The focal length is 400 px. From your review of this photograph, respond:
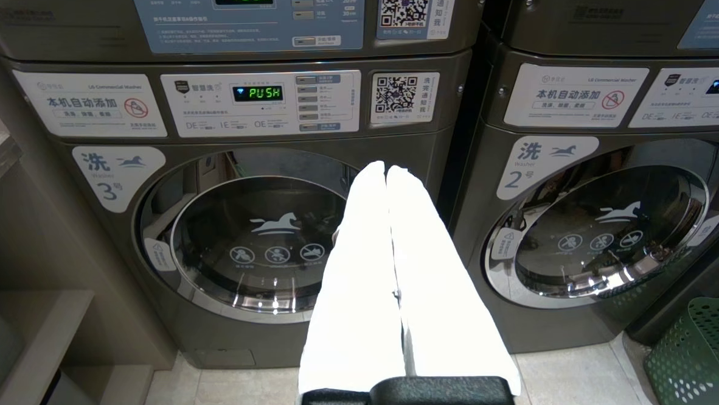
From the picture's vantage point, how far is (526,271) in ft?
3.233

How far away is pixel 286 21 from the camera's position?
0.510 meters

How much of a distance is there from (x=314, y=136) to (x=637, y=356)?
131.1 cm

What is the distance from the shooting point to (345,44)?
1.777ft

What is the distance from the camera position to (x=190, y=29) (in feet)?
1.650

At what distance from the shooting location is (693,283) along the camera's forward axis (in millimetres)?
1107

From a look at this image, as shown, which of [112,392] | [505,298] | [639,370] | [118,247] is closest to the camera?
[118,247]

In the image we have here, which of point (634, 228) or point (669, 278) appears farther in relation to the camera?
point (669, 278)

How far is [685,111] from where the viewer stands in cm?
66.6

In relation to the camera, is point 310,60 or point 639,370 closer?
point 310,60

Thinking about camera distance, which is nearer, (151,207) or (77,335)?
(151,207)

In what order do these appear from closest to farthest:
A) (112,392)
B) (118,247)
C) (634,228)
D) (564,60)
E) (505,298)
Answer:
1. (564,60)
2. (118,247)
3. (634,228)
4. (505,298)
5. (112,392)

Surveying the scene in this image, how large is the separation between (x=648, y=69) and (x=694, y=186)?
37.2cm

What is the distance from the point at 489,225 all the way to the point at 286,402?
2.565 ft

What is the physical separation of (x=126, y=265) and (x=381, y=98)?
709 millimetres

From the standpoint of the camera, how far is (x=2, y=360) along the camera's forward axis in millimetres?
778

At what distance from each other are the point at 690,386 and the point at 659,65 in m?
0.936

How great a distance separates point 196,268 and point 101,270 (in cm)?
20.1

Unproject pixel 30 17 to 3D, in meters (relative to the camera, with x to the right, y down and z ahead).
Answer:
(-0.403, -0.227, 0.483)

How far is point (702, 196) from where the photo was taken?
84.9 cm

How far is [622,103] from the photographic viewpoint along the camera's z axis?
0.644 m

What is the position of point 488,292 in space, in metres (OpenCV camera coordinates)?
(0.321, 0.223, 1.010)

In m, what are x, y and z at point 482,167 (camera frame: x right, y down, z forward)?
(0.227, -0.064, 0.751)
